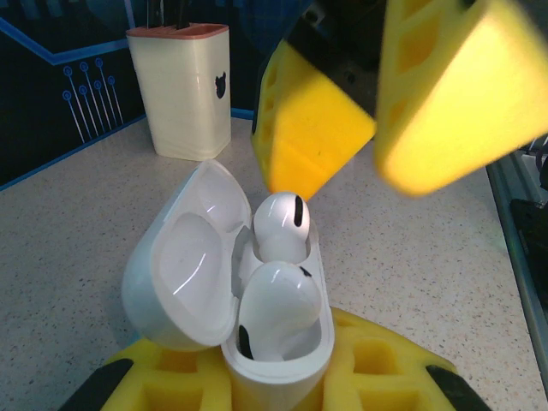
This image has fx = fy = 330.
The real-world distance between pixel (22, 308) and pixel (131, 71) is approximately 57.2 cm.
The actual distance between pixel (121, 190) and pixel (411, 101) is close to 51.4 cm.
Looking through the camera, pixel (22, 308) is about 33.1 cm away.
